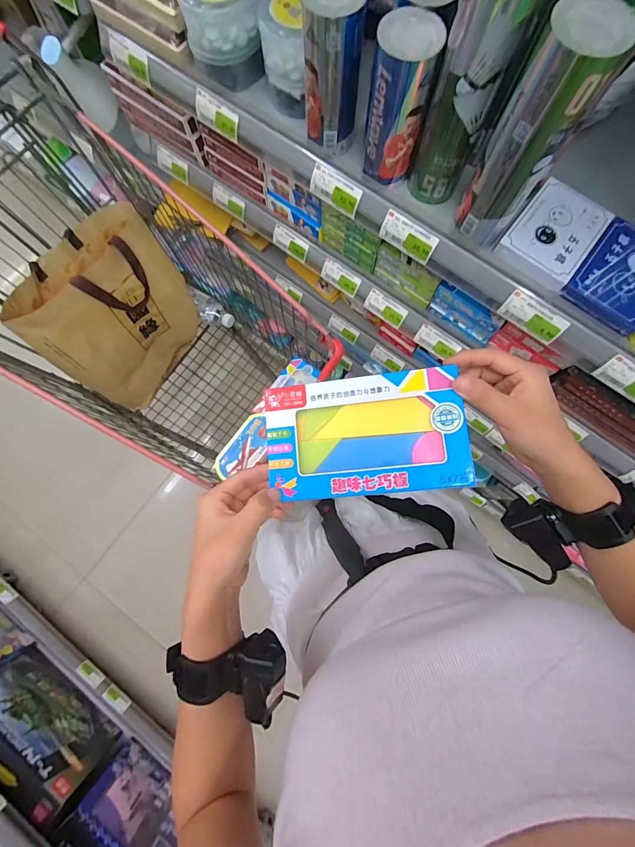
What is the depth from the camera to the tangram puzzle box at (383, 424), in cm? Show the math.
Opposite edges: (266, 446), (467, 425)
Real span parallel to the image plane ≈ 17.1 cm
Apparent span = √((467 − 266)² + (446 − 425)²) = 202 px
Focal length ≈ 360 px
Distance = focal length × real span ÷ apparent span = 360 × 17.1 ÷ 202 = 30.5 cm
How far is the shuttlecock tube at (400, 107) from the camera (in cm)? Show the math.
Opposite edges: (418, 8), (373, 180)
Real span parallel to the image plane ≈ 20.6 cm
Apparent span = √((418 − 373)² + (180 − 8)²) = 178 px
Distance = focal length × real span ÷ apparent span = 360 × 20.6 ÷ 178 = 41.7 cm
